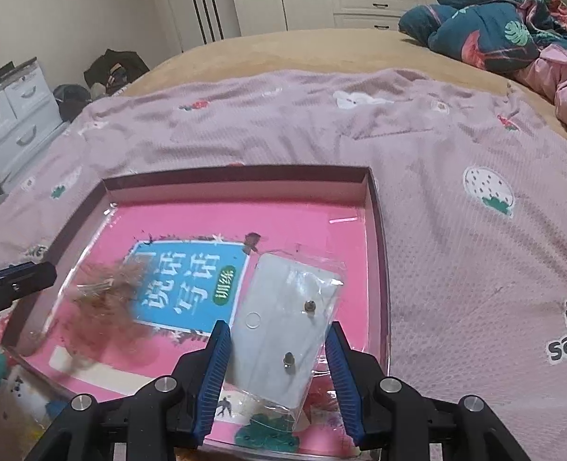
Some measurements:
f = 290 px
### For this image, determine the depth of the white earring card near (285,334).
Around 11.9 cm

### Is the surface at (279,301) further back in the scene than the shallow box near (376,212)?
Nope

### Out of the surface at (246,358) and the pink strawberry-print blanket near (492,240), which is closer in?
The surface at (246,358)

